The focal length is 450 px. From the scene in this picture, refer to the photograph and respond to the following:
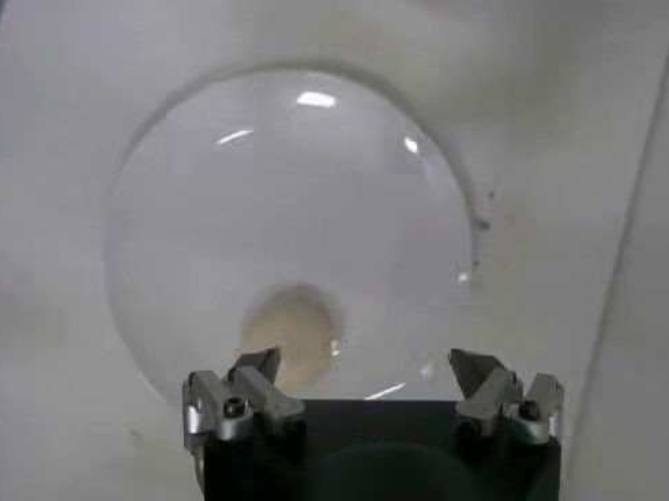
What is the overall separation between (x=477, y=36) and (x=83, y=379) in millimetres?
474

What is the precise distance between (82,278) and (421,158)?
310 mm

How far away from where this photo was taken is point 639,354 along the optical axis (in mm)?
400

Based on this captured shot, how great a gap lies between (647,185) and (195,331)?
459 millimetres

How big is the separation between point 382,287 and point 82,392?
278 mm

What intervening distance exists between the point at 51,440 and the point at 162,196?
0.760 ft

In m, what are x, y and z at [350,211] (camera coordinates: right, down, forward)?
(0.015, -0.035, 0.407)

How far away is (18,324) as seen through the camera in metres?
0.380

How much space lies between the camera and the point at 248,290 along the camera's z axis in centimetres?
39.8

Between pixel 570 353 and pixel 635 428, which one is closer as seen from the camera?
pixel 635 428

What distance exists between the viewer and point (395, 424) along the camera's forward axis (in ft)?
0.490

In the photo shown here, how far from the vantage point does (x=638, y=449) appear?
37.9 centimetres

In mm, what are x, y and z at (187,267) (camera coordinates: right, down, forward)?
(-127, 15, 390)

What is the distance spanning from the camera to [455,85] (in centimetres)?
41.9

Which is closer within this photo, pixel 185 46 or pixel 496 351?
pixel 185 46

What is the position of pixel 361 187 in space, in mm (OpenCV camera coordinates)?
(25, -57, 404)

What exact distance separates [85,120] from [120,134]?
3.0 cm

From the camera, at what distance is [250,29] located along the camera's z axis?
39.5 centimetres

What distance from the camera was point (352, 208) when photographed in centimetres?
40.7

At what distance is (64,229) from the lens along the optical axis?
383 millimetres
